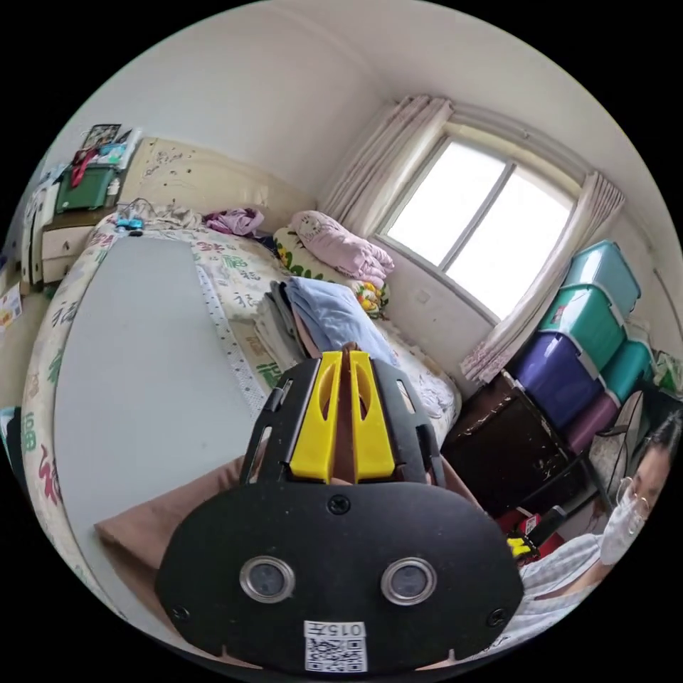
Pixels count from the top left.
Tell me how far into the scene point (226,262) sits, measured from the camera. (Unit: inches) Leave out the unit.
38.9
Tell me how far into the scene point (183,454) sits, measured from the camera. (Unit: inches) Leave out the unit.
10.5
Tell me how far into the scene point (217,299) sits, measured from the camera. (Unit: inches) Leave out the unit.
27.0
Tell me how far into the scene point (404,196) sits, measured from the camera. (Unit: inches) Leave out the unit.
68.2
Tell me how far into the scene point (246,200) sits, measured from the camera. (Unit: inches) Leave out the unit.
60.8
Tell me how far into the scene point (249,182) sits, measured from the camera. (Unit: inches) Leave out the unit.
57.0
